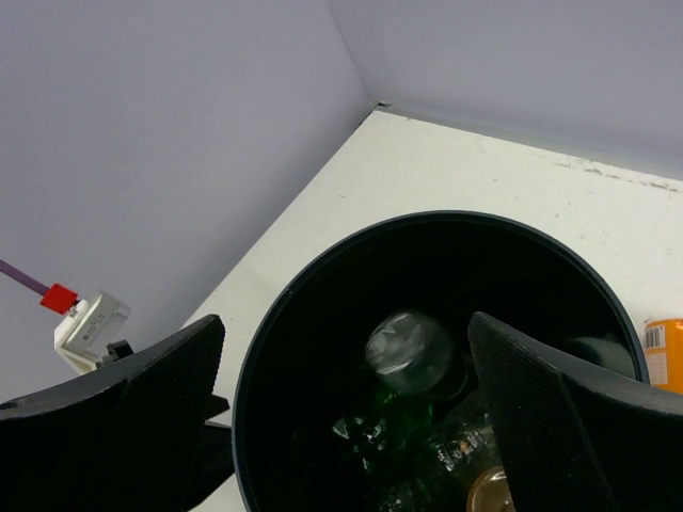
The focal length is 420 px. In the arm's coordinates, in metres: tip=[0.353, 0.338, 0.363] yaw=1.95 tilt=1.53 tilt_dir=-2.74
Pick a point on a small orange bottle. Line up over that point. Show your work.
Small orange bottle: at (663, 347)
Where the gripper would land: (475, 455)
Gap right in the image ≈ 0.165 m
Gap up in the image ≈ 0.082 m
Image right, in the arm's axes = (cos(yaw), sin(yaw)) = (cos(1.95), sin(1.95)) = (-0.370, 0.929)
Image up, in the arm's axes = (-sin(yaw), cos(yaw)) = (-0.929, -0.370)
Move = gap right × image right + gap up × image up = 0.165 × (-0.370, 0.929) + 0.082 × (-0.929, -0.370) = (-0.137, 0.123) m
Goal = tip + move = (0.353, 0.338) + (-0.137, 0.123) = (0.216, 0.461) m
Length of the move = √((-0.137)² + 0.123²) = 0.184 m
Lined up before moving (within 0.02 m)? 0.184 ≥ 0.02, so no
